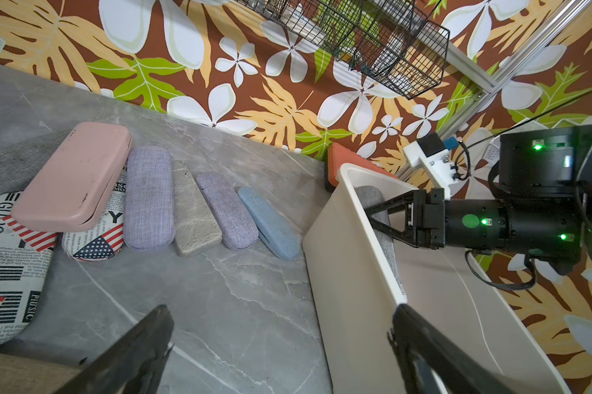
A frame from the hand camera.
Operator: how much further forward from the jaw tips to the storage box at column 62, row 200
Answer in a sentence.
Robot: Counting only the direction the gripper points, the storage box at column 62, row 200 is ahead of the jaw tips by 0.154 meters.
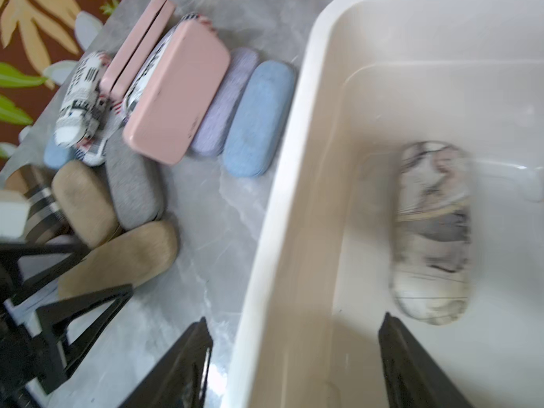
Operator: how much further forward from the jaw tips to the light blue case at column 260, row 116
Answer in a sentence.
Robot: Counting only the direction the gripper points, the light blue case at column 260, row 116 is ahead of the jaw tips by 0.278 meters.
